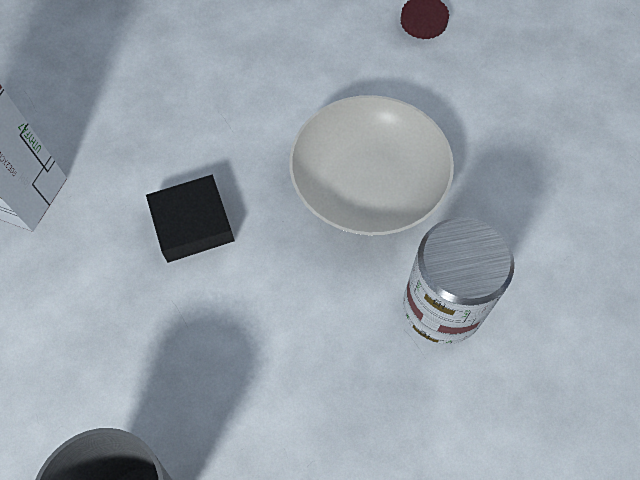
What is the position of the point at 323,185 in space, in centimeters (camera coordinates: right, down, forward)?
(0.3, -5.4, 63.4)

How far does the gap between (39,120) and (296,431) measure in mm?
425

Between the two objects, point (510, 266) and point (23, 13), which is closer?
point (510, 266)

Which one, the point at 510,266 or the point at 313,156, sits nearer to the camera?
the point at 510,266

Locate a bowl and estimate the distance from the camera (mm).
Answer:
(371,165), 646 mm

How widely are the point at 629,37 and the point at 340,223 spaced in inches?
16.21

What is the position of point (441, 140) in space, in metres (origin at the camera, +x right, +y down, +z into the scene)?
(0.119, -0.097, 0.624)

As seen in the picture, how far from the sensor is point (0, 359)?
1.862 feet

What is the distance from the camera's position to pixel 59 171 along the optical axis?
0.630m

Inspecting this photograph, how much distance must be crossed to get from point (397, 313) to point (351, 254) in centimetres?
7.2

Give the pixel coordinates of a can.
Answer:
(457, 279)

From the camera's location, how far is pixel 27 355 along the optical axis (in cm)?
56.9

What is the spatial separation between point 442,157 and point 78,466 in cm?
41.6

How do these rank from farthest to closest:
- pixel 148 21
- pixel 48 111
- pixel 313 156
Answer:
pixel 148 21
pixel 48 111
pixel 313 156

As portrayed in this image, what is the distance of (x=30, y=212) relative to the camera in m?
0.607

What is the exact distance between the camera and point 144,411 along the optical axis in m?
0.547

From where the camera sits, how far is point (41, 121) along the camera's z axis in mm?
678

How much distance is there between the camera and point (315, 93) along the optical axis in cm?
69.1

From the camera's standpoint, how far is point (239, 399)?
55.0 cm
